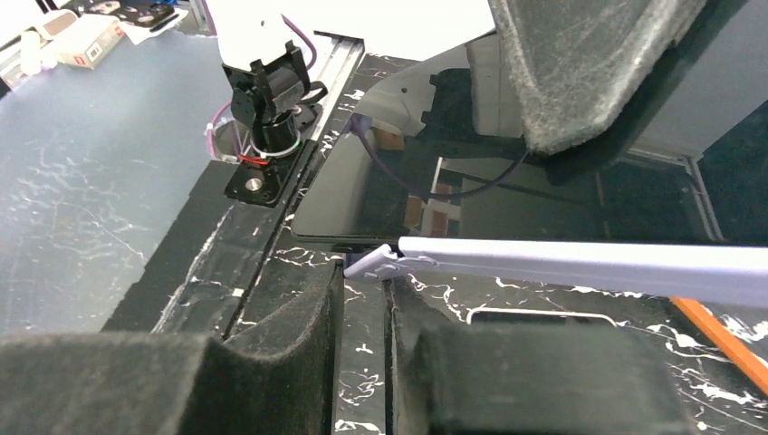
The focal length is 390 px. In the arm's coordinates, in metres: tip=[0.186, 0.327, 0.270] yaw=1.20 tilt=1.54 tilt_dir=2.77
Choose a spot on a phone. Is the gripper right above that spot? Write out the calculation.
Phone: pixel (507, 313)
Where the gripper would land: (364, 267)
Error right in the picture ≈ 0.143 m
Error up in the picture ≈ 0.095 m, after correcting for the viewing angle (in raw pixels, the point is below the landing spot)
Picture right, in the arm's axes = (cos(yaw), sin(yaw)) = (cos(1.20), sin(1.20)) = (0.362, 0.932)
Picture up, in the arm's axes = (-sin(yaw), cos(yaw)) = (-0.932, 0.362)
Move = error right · picture right + error up · picture up = 0.143 · (0.362, 0.932) + 0.095 · (-0.932, 0.362) = (-0.037, 0.168) m
New position = tip + move = (0.186, 0.327) + (-0.037, 0.168) = (0.149, 0.495) m
Distance to move = √((-0.037)² + 0.168²) = 0.172 m
Lined up (within 0.02 m)? 0.172 ≥ 0.02, so no
